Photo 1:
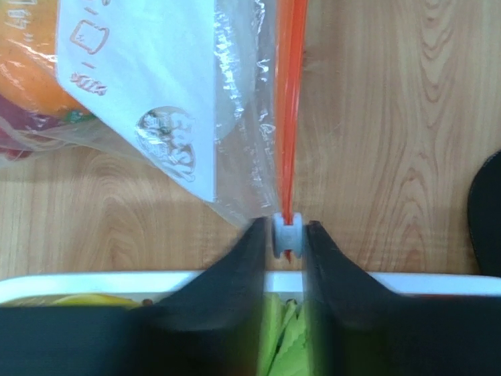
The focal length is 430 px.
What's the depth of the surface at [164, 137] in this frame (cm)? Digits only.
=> 15.5
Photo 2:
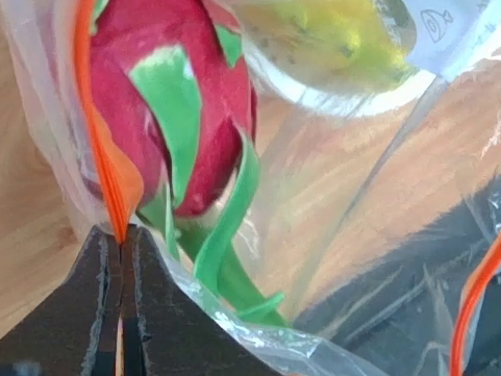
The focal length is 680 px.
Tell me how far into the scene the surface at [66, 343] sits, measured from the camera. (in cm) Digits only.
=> 8.3
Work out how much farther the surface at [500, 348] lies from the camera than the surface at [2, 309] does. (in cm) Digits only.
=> 13.5
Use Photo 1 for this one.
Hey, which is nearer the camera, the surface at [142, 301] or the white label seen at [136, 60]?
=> white label seen at [136, 60]
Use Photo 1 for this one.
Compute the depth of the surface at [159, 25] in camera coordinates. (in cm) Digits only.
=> 14.9
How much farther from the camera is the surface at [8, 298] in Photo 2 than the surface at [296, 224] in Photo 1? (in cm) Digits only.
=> 22.7
